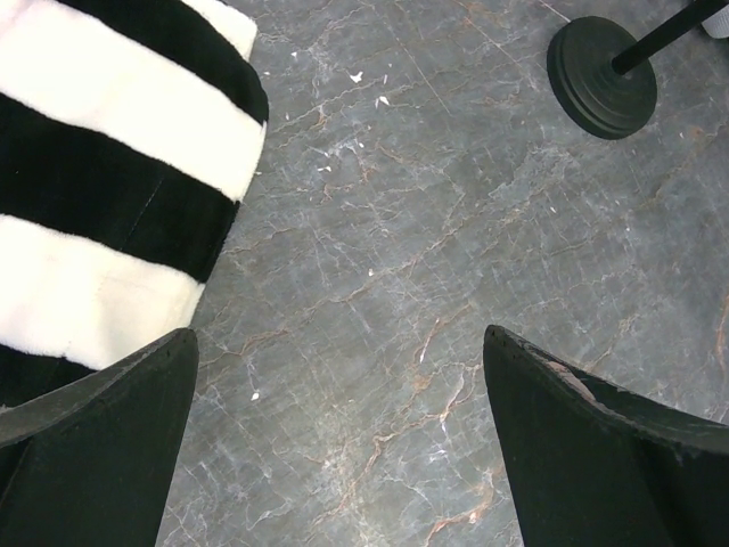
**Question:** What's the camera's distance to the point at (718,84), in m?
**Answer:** 0.515

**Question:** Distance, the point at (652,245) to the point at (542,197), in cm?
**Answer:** 11.8

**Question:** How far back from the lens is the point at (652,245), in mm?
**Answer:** 429

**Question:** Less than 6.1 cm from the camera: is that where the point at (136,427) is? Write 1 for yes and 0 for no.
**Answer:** 0

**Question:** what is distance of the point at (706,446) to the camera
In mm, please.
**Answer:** 64

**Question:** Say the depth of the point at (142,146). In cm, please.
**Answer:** 25.1

